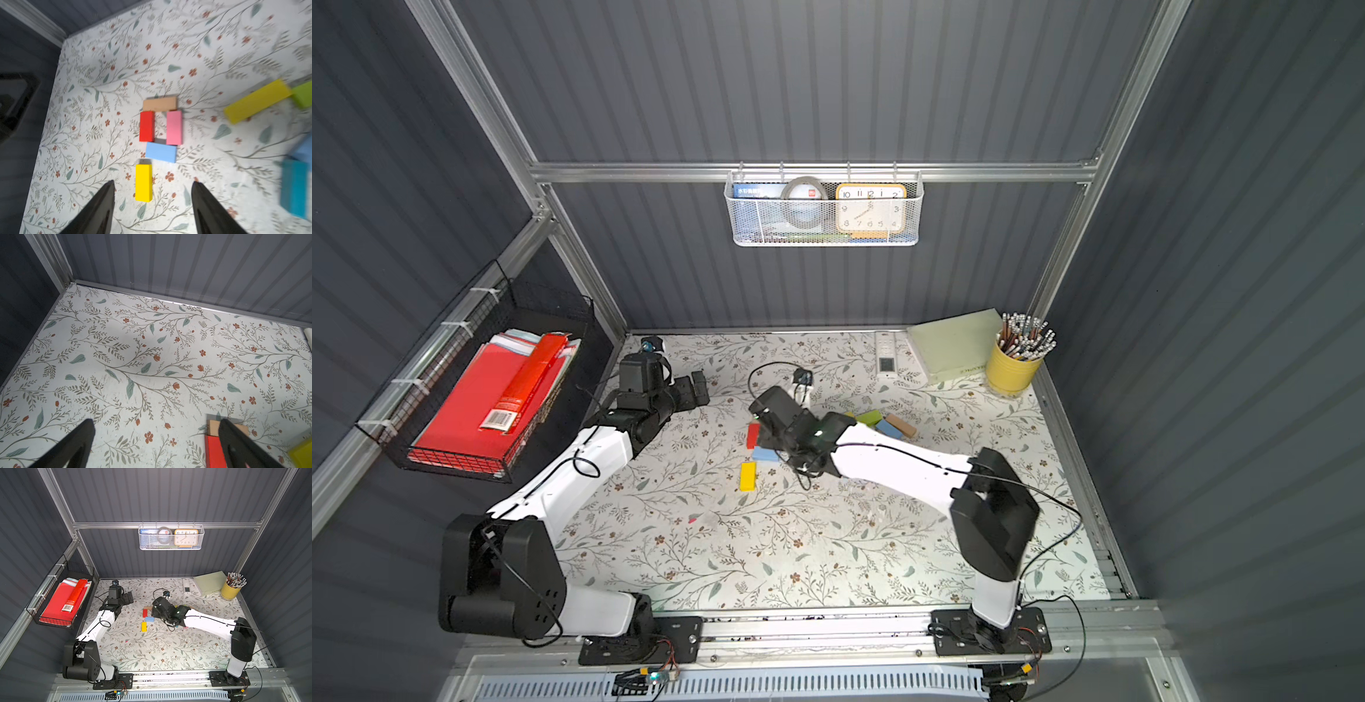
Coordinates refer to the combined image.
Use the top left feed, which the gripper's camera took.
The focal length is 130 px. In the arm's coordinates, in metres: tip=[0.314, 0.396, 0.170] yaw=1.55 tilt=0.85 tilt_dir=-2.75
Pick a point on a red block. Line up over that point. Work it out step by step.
Red block: at (147, 126)
Where the gripper would land: (192, 171)
Error right in the picture ≈ -0.086 m
Error up in the picture ≈ 0.080 m
Picture right, in the arm's axes = (cos(yaw), sin(yaw)) = (cos(1.55), sin(1.55)) = (0.021, 1.000)
Picture up, in the arm's axes = (-sin(yaw), cos(yaw)) = (-1.000, 0.021)
Move = error right × picture right + error up × picture up = -0.086 × (0.021, 1.000) + 0.080 × (-1.000, 0.021) = (-0.082, -0.084) m
Target = tip + move = (0.314, 0.396) + (-0.082, -0.084) = (0.232, 0.312) m
Length of the move = √((-0.082)² + (-0.084)²) = 0.117 m
Lined up before the move (within 0.02 m)? 0.117 ≥ 0.02, so no
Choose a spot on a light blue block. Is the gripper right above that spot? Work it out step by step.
Light blue block: at (161, 151)
Where the gripper would land: (192, 171)
Error right in the picture ≈ -0.054 m
Error up in the picture ≈ 0.032 m
Picture right, in the arm's axes = (cos(yaw), sin(yaw)) = (cos(1.55), sin(1.55)) = (0.021, 1.000)
Picture up, in the arm's axes = (-sin(yaw), cos(yaw)) = (-1.000, 0.021)
Move = error right × picture right + error up × picture up = -0.054 × (0.021, 1.000) + 0.032 × (-1.000, 0.021) = (-0.033, -0.053) m
Target = tip + move = (0.314, 0.396) + (-0.033, -0.053) = (0.281, 0.343) m
Length of the move = √((-0.033)² + (-0.053)²) = 0.062 m
Lined up (within 0.02 m)? 0.062 ≥ 0.02, so no
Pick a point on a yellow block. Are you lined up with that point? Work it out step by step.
Yellow block: at (144, 182)
Where the gripper would land: (192, 171)
Error right in the picture ≈ -0.090 m
Error up in the picture ≈ -0.023 m
Picture right, in the arm's axes = (cos(yaw), sin(yaw)) = (cos(1.55), sin(1.55)) = (0.021, 1.000)
Picture up, in the arm's axes = (-sin(yaw), cos(yaw)) = (-1.000, 0.021)
Move = error right × picture right + error up × picture up = -0.090 × (0.021, 1.000) + (-0.023) × (-1.000, 0.021) = (0.021, -0.090) m
Target = tip + move = (0.314, 0.396) + (0.021, -0.090) = (0.335, 0.306) m
Length of the move = √(0.021² + (-0.090)²) = 0.092 m
Lined up (within 0.02 m)? 0.092 ≥ 0.02, so no
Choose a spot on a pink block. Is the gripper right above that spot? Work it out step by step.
Pink block: at (174, 127)
Where the gripper would land: (192, 171)
Error right in the picture ≈ -0.027 m
Error up in the picture ≈ 0.072 m
Picture right, in the arm's axes = (cos(yaw), sin(yaw)) = (cos(1.55), sin(1.55)) = (0.021, 1.000)
Picture up, in the arm's axes = (-sin(yaw), cos(yaw)) = (-1.000, 0.021)
Move = error right × picture right + error up × picture up = -0.027 × (0.021, 1.000) + 0.072 × (-1.000, 0.021) = (-0.073, -0.025) m
Target = tip + move = (0.314, 0.396) + (-0.073, -0.025) = (0.241, 0.371) m
Length of the move = √((-0.073)² + (-0.025)²) = 0.077 m
Lined up (within 0.02 m)? 0.077 ≥ 0.02, so no
